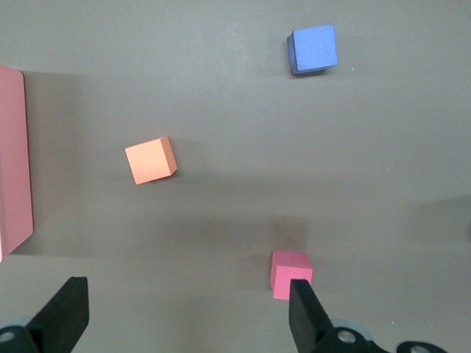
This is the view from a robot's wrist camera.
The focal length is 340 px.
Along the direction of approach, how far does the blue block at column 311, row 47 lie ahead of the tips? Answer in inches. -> Approx. 14 inches.
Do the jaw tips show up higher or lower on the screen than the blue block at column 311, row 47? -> Lower.
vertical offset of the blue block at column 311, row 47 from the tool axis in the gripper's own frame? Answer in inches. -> Up: 8 inches.
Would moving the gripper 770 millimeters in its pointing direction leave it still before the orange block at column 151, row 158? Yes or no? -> No.
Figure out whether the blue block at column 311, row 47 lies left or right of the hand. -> Right.
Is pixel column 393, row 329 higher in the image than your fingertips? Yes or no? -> No.
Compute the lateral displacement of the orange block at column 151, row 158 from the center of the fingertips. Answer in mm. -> Left: 85 millimeters.
